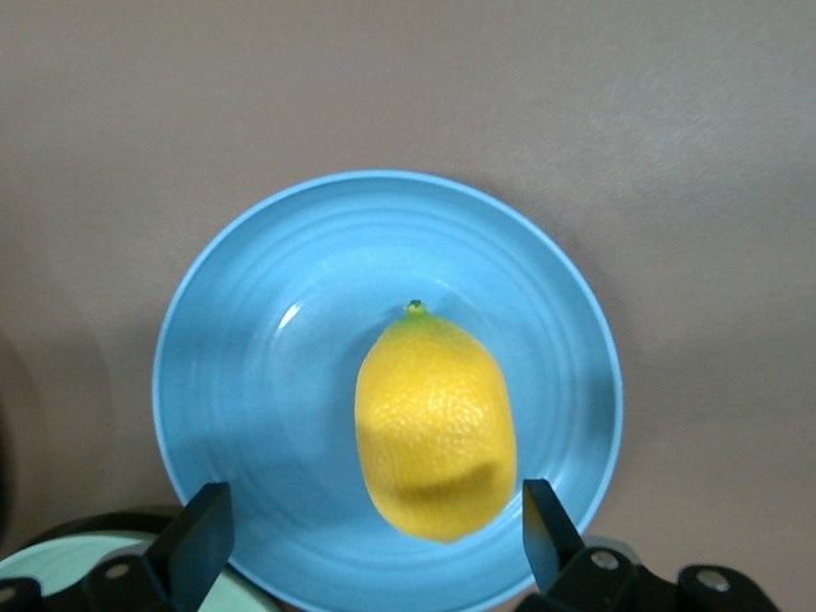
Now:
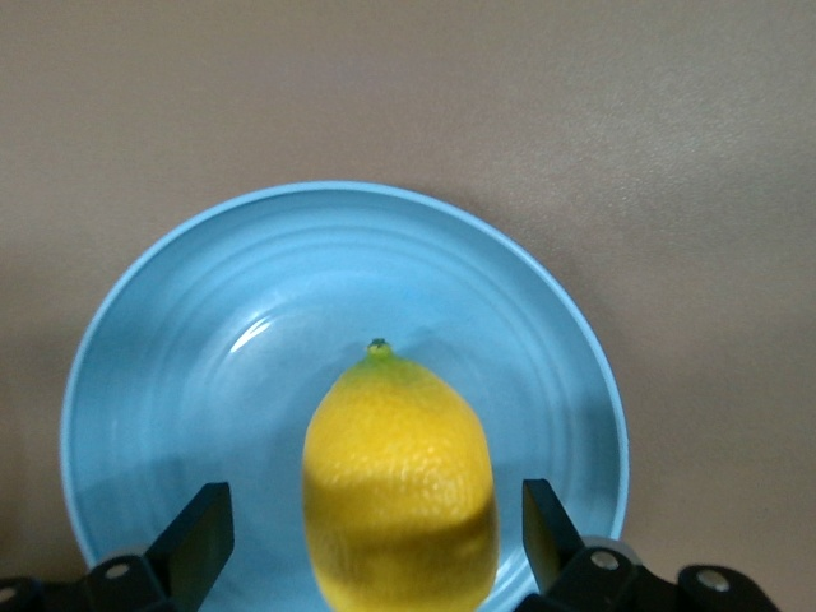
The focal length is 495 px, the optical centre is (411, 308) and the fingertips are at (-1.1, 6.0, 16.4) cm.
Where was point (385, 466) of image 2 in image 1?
[426, 395]
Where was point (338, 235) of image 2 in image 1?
[378, 215]
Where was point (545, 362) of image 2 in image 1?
[553, 323]
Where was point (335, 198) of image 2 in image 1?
[374, 184]
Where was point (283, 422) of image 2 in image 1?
[332, 375]
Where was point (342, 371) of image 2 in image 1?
[386, 327]
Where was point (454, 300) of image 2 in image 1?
[477, 270]
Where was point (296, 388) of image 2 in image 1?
[343, 346]
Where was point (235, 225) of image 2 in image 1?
[292, 209]
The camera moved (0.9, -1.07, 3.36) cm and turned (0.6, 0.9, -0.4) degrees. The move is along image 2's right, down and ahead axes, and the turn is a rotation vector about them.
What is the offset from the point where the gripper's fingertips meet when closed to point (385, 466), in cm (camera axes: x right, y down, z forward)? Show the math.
Same point in image 1: (426, 395)
Lens distortion: small
Without the rotation = (426, 395) rotated by (-0.6, -0.9, 0.4) degrees = (418, 400)
Disparity in y = 400 - 466 = -66 px
Pixels from centre = 400 - 308 = 92 px
Depth = (focal length × move down - pixels from centre × move ahead) / disparity = (495 × (-1.07) - 92 × 3.36) / (-66) = (-529.65 - 309.12) / (-66) = -838.77 / (-66) = 12.7 cm
Right of the camera = (x - centre x) × depth / focal length = (385 - 411) × 12.7 / 495 = -0.7 cm
Down from the camera = (y - centre y) × depth / focal length = (466 - 308) × 12.7 / 495 = 4.1 cm
Offset = (right, down, depth) - fingertips = (-0.7, 4.1, 12.7) - (-1.1, 6.0, 16.4) = (0.4, -1.9, -3.7) cm
If I closed now, would that point be between the fingertips? no
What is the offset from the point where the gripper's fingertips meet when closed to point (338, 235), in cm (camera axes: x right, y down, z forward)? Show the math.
Same point in image 1: (378, 215)
Lens distortion: small
Without the rotation = (378, 215) rotated by (-0.6, -0.9, 0.4) degrees = (371, 220)
Disparity in x = 371 - 338 = 33 px
Pixels from centre = 371 - 411 = -40 px
Depth = (focal length × move right - pixels from centre × move ahead) / disparity = (495 × 0.9 - (-40) × 3.36) / 33 = (445.5 - (-134.4)) / 33 = 579.9 / 33 = 17.6 cm
Right of the camera = (x - centre x) × depth / focal length = (338 - 411) × 17.6 / 495 = -2.6 cm
Down from the camera = (y - centre y) × depth / focal length = (235 - 308) × 17.6 / 495 = -2.6 cm
Offset = (right, down, depth) - fingertips = (-2.6, -2.6, 17.6) - (-1.1, 6.0, 16.4) = (-1.5, -8.6, 1.2) cm
If I closed now, would that point be between the fingertips? no
